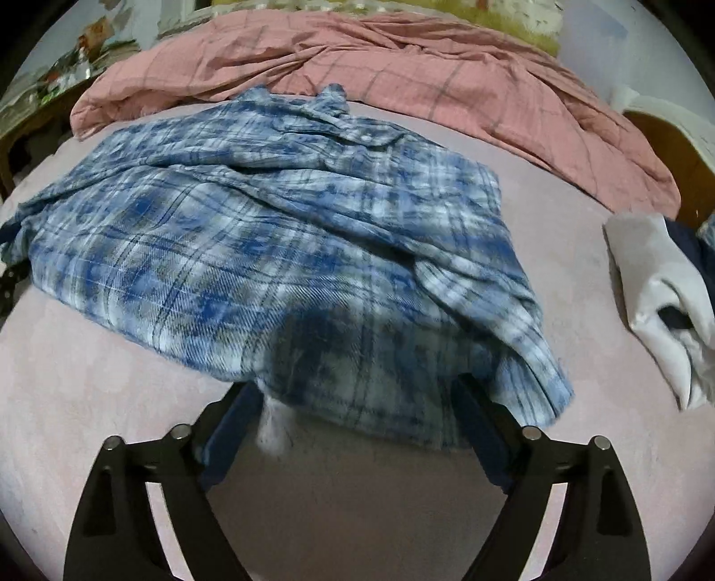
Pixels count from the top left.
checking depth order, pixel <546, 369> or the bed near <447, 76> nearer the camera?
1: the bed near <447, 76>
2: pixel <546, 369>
2
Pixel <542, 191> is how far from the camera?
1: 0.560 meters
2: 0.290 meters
2
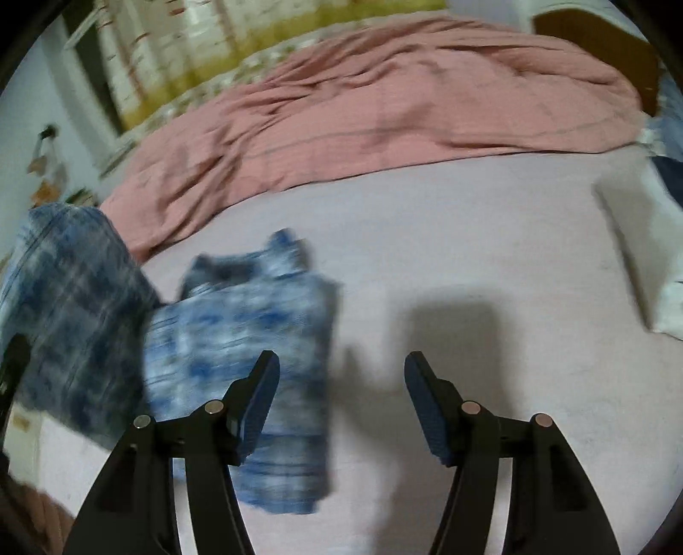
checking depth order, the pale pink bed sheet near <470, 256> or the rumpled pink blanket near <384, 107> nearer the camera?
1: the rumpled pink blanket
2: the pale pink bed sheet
2
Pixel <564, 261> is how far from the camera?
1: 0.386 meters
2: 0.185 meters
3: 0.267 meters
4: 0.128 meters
2
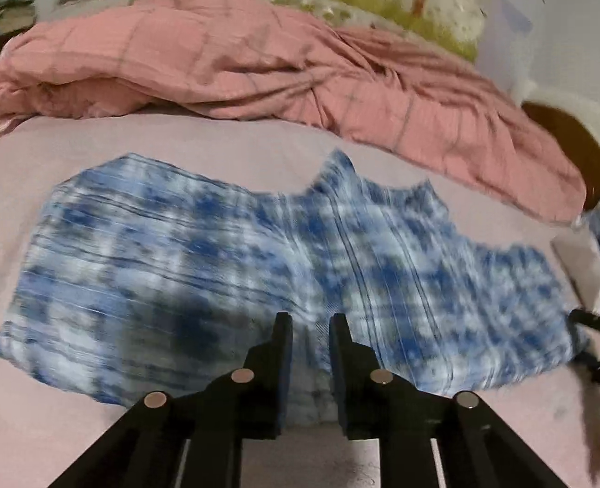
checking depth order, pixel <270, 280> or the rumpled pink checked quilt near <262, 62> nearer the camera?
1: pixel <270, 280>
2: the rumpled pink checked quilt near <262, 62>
1
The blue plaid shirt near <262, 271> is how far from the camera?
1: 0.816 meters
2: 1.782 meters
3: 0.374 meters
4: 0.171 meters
4
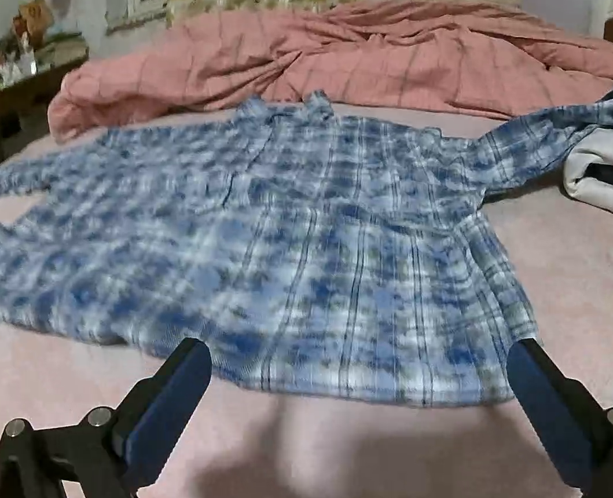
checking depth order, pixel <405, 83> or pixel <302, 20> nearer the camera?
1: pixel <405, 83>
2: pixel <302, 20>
1
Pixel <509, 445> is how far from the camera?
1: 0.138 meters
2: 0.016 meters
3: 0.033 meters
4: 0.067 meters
1
